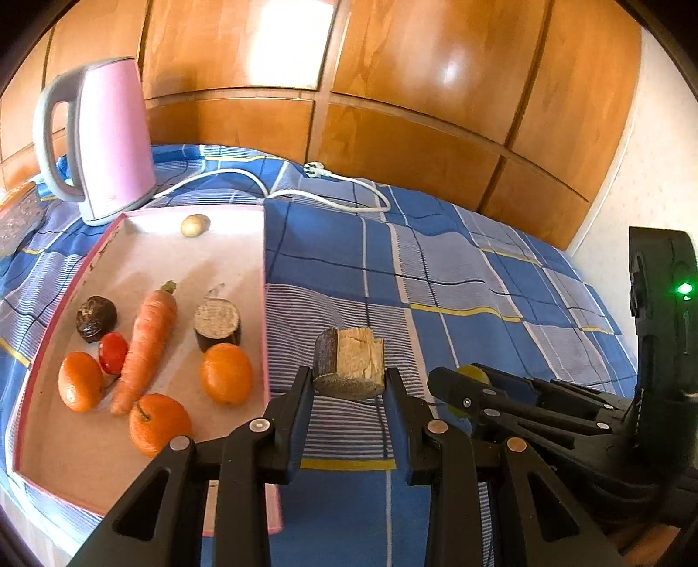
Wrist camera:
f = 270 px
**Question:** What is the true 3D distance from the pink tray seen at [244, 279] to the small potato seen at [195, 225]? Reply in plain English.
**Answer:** Straight-line distance, the pink tray seen at [244, 279] to the small potato seen at [195, 225]: 98 millimeters.

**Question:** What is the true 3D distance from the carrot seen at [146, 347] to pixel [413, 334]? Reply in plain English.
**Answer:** Straight-line distance, the carrot seen at [146, 347] to pixel [413, 334]: 216 millimeters.

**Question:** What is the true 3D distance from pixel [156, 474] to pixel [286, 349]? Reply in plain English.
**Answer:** Straight-line distance, pixel [156, 474] to pixel [286, 349]: 147 millimeters.

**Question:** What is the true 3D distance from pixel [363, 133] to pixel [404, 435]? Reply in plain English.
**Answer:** Straight-line distance, pixel [363, 133] to pixel [404, 435]: 492 millimeters.

